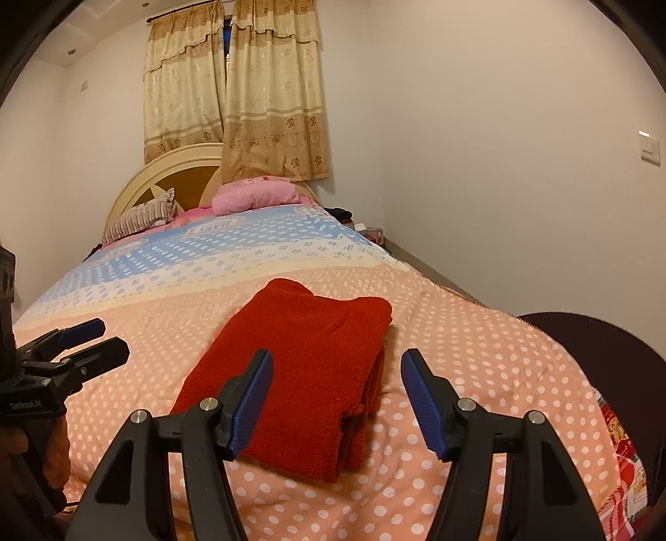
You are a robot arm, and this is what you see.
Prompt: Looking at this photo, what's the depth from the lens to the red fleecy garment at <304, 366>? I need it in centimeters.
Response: About 24 centimeters from the camera.

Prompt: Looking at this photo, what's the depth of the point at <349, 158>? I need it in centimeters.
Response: About 194 centimeters from the camera.

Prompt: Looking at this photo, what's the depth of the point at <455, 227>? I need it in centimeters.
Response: About 139 centimeters from the camera.

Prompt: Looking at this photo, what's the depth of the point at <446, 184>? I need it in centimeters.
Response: About 134 centimeters from the camera.

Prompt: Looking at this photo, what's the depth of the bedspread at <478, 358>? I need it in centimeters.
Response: About 28 centimeters from the camera.

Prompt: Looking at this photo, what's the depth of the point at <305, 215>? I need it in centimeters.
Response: About 115 centimeters from the camera.

